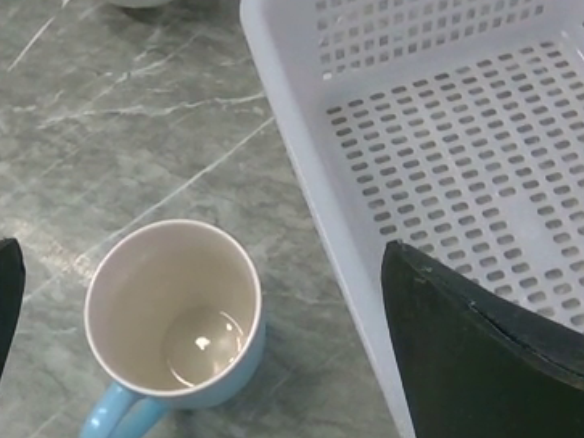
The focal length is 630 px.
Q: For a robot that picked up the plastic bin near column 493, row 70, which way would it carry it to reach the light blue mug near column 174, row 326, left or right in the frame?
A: Left.
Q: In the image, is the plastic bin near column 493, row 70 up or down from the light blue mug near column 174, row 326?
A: Up.
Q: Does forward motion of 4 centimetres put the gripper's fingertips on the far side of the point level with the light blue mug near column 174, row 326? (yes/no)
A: No.
